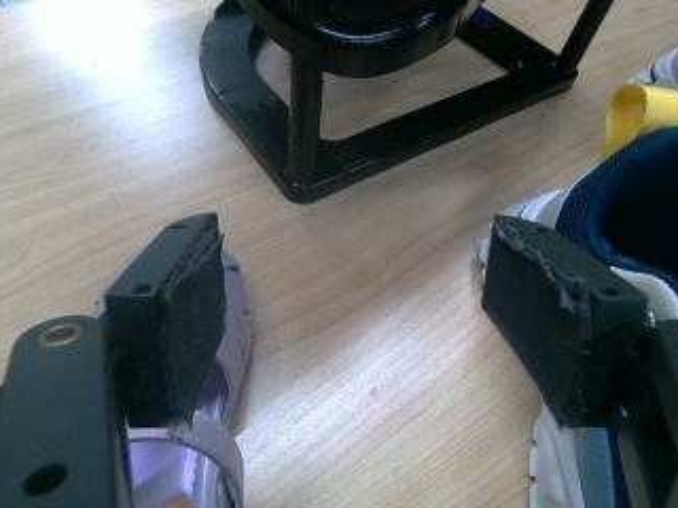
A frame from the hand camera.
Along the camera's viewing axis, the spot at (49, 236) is twenty-four centimetres out.
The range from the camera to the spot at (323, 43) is twenty centimetres.
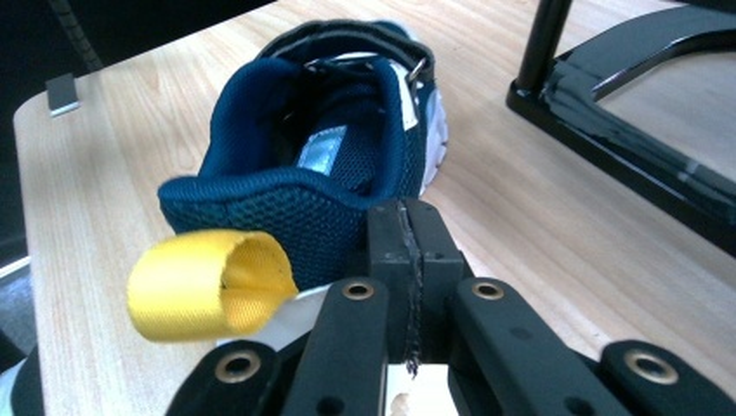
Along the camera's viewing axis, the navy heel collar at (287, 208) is nine centimetres out.
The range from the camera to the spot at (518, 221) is nineteen centimetres.
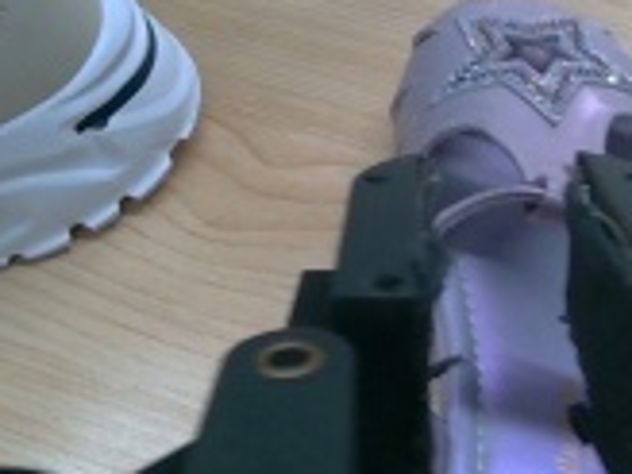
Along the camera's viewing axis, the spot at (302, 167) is twenty-four centimetres out.
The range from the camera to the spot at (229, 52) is twenty-eight centimetres.
